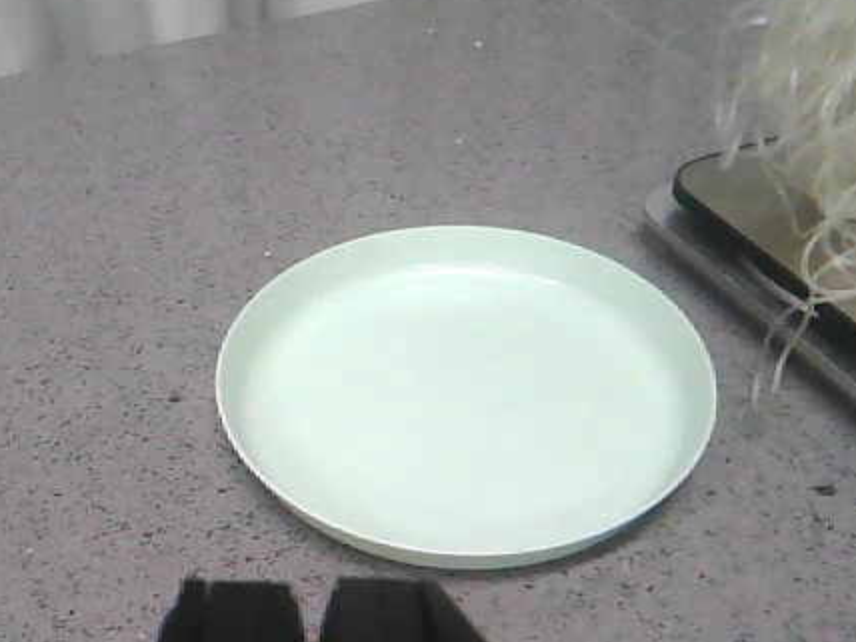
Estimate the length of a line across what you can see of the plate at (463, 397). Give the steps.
Physical span ≈ 18.2 cm
Edge pixels: (217, 398), (715, 398)
Apparent span = 715 - 217 = 498 px
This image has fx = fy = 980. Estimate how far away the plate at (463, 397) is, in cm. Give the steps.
Distance from the camera = focal length * physical span / apparent span = 980 * 18.2 / 498 = 35.8 cm
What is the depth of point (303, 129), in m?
0.56
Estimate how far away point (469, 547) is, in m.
0.33
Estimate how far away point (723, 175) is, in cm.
42.4
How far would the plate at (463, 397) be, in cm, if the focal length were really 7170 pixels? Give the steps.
Distance from the camera = focal length * physical span / apparent span = 7170 * 18.2 / 498 = 262.0 cm
